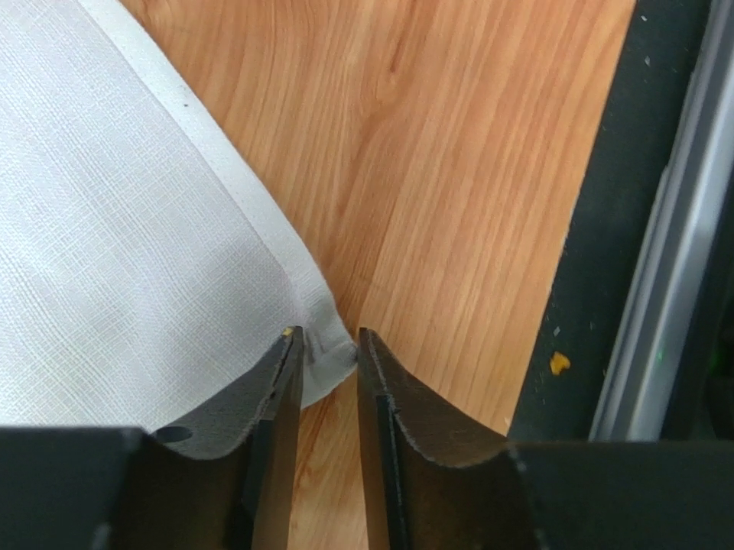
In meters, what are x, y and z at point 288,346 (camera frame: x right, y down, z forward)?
(-0.020, 0.018, 0.124)

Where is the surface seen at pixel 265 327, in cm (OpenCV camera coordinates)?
(-3.1, 1.6, 14.9)

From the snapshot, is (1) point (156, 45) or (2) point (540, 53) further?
(2) point (540, 53)

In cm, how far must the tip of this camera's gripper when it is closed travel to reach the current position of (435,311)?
3.5

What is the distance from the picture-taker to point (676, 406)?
6.53 inches

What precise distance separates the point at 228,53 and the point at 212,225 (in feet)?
0.179

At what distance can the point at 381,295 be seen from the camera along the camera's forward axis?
0.155 meters

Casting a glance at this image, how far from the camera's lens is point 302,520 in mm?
147

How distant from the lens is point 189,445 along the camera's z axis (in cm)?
6.4

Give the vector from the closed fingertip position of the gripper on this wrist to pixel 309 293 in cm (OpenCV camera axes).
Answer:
(-0.7, -1.5, 0.2)

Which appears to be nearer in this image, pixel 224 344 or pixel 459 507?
pixel 459 507

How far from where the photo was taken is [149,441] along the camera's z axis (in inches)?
1.29

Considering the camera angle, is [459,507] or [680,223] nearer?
[459,507]

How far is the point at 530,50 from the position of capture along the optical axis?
169 millimetres

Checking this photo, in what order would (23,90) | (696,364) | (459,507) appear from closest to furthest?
(459,507), (23,90), (696,364)

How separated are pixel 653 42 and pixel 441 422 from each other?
0.546ft

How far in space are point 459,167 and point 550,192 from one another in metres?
0.031

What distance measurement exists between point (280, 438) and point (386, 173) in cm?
10.5

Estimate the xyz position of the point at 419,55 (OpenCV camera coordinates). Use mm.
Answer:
(17, -71, 162)

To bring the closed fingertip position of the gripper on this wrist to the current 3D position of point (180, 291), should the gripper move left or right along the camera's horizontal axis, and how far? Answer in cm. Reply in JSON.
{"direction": "left", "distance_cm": 4.5}

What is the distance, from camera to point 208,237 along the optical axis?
0.484 ft

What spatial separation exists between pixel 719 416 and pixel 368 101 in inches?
5.75

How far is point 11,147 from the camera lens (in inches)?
5.49

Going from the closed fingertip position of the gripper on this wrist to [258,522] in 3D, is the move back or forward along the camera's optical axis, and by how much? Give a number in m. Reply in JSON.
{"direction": "back", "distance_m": 0.094}

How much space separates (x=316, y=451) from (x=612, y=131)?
0.144 m

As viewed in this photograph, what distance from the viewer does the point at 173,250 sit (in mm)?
145

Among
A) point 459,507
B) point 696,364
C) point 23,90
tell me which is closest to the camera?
point 459,507
